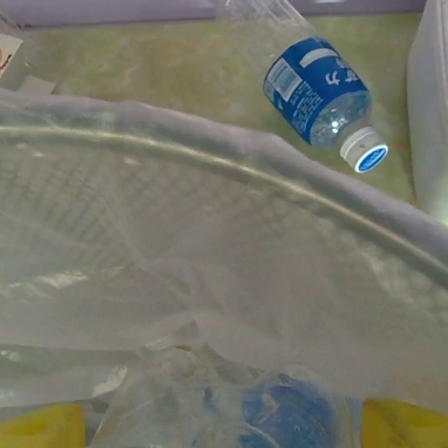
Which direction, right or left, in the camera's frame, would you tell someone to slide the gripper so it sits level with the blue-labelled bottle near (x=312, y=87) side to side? right
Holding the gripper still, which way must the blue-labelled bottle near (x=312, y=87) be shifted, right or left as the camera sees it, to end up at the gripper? left
